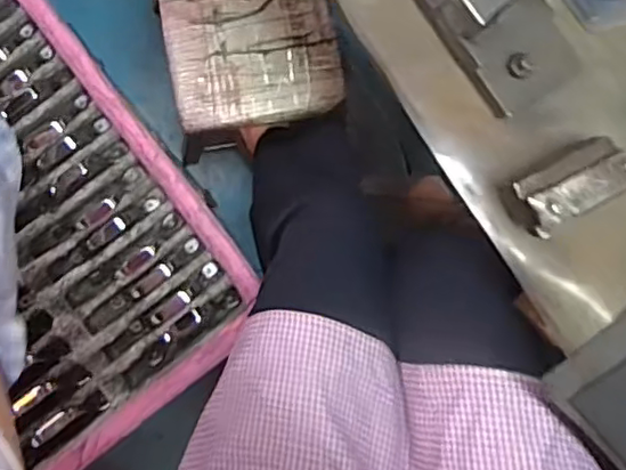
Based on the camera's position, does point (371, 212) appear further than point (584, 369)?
Yes

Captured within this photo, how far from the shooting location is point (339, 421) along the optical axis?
60.3 cm

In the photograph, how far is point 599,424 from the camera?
544 millimetres

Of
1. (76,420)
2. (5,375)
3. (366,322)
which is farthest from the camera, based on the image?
(76,420)

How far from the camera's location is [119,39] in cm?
124.7

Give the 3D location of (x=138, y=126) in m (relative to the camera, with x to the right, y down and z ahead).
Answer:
(-0.184, -0.114, 0.702)

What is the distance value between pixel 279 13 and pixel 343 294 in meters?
0.406

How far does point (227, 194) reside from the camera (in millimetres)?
1271

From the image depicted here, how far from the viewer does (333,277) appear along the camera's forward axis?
680mm

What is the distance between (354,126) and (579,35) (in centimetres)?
45.7

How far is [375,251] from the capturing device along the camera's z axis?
0.678 metres

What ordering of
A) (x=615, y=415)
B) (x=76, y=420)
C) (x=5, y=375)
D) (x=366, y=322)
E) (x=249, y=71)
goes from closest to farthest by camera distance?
1. (x=5, y=375)
2. (x=615, y=415)
3. (x=366, y=322)
4. (x=76, y=420)
5. (x=249, y=71)

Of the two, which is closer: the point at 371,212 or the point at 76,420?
the point at 371,212

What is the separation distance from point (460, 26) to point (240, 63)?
1.507ft

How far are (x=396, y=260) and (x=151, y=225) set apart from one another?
0.266 meters

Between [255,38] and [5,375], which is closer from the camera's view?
[5,375]

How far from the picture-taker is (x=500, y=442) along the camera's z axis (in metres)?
0.598

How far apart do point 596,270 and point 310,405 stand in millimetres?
240

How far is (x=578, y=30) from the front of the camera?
497 mm

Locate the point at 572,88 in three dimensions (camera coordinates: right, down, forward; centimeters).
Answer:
(17.4, -10.3, 50.3)

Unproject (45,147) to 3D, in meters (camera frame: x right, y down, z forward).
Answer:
(-0.295, -0.094, 0.718)

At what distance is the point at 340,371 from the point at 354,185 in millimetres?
179

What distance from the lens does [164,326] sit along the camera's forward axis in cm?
74.1
